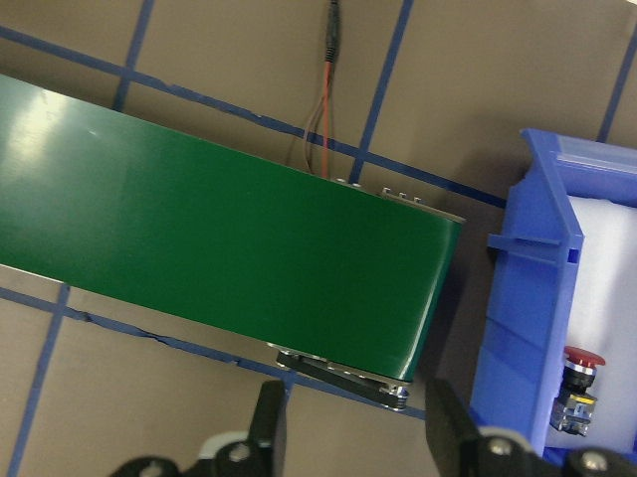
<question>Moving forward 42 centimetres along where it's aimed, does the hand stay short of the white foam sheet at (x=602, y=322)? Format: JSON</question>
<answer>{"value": false}</answer>
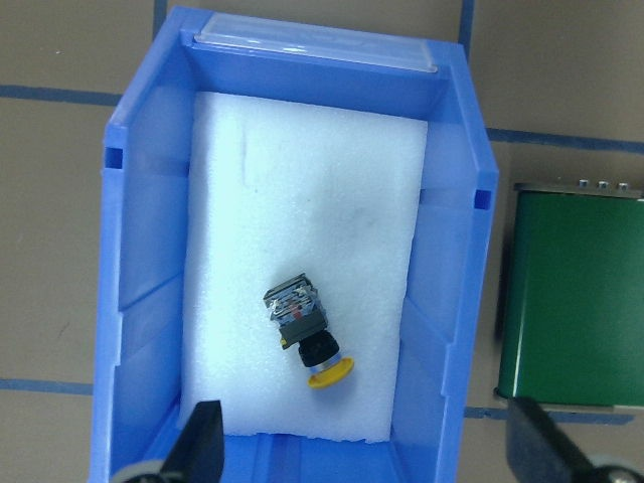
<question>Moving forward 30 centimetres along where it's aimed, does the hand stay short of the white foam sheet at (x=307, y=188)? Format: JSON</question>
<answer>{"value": false}</answer>
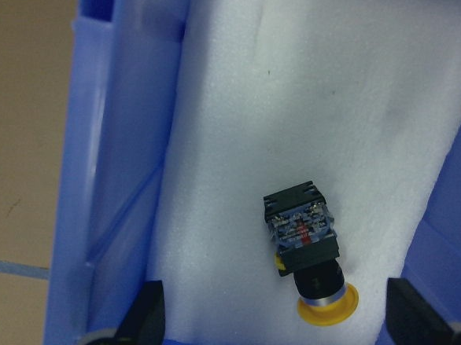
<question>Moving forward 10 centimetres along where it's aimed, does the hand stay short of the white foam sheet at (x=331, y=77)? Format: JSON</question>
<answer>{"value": false}</answer>
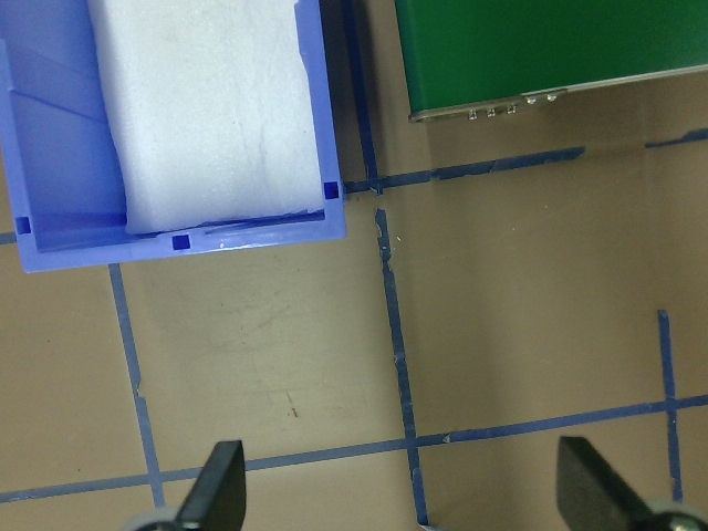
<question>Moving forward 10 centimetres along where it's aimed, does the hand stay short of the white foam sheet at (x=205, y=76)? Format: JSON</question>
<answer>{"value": true}</answer>
